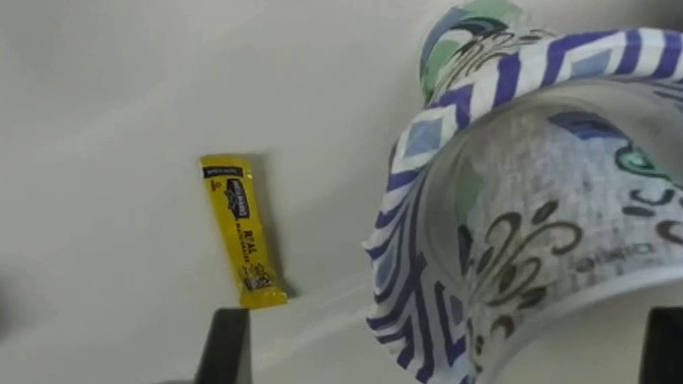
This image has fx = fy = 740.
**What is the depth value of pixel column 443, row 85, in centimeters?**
29.4 centimeters

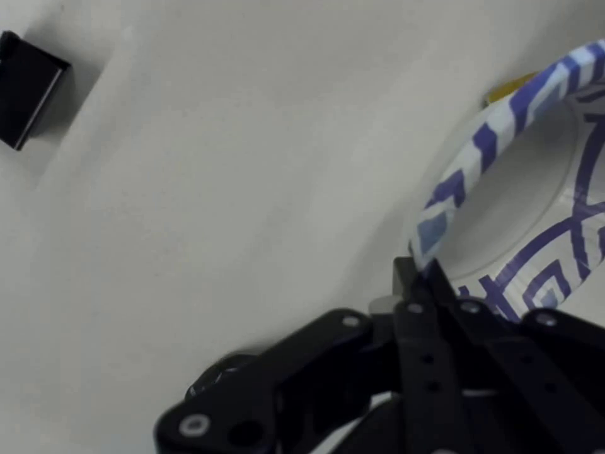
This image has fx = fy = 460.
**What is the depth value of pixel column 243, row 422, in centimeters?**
8.8 centimeters

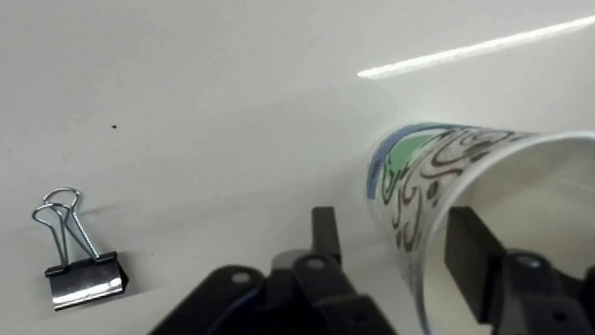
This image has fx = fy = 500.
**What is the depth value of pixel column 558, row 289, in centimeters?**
11.2 centimeters

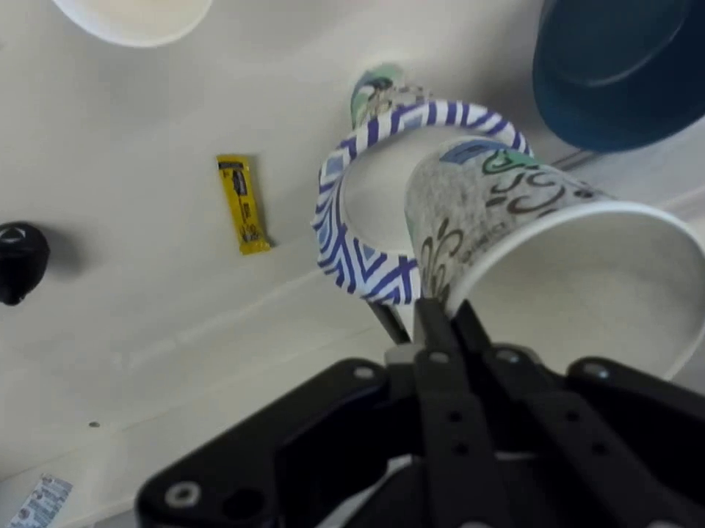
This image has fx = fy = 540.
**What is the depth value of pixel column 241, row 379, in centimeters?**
69.3 centimeters

